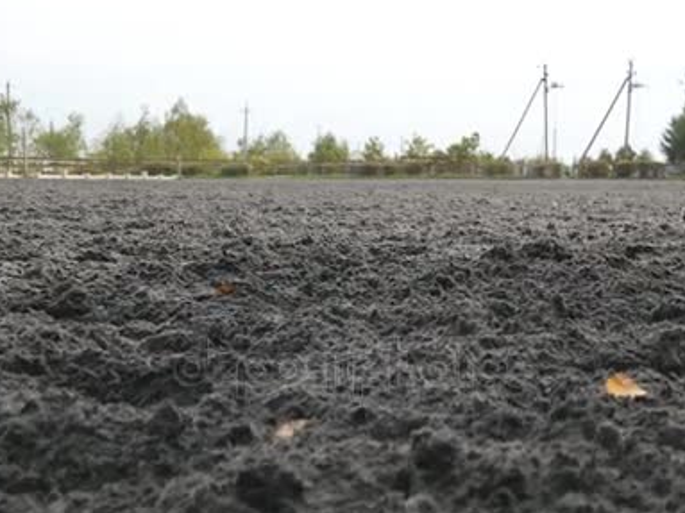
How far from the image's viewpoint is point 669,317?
10.0 feet

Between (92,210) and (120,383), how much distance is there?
680 centimetres

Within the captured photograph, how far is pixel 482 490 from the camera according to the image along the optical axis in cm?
166

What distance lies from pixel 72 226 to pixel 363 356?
4591 mm

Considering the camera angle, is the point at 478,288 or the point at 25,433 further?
the point at 478,288

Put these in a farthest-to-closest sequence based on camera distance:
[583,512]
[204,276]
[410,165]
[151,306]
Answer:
[410,165] → [204,276] → [151,306] → [583,512]

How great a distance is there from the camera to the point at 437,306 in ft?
10.3

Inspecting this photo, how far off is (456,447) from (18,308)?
187cm

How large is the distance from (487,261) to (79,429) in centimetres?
232

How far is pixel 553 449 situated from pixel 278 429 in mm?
525

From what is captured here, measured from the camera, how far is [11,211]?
8294 millimetres

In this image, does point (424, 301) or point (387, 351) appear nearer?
point (387, 351)

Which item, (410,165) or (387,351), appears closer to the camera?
(387,351)

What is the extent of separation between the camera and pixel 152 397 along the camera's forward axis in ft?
7.41

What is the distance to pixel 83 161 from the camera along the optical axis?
6196 centimetres

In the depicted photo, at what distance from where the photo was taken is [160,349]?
2641mm

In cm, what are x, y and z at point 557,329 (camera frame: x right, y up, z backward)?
(59, -20, -283)

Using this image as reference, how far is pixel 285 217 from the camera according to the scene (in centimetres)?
832

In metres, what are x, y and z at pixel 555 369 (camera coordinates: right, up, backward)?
(0.50, -0.26, -2.41)

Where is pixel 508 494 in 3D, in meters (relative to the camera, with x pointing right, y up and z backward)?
(0.26, -0.37, -1.63)

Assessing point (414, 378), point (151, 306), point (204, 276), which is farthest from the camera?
point (204, 276)

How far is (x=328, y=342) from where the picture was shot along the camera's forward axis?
2.73m

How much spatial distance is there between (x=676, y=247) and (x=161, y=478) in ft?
12.4
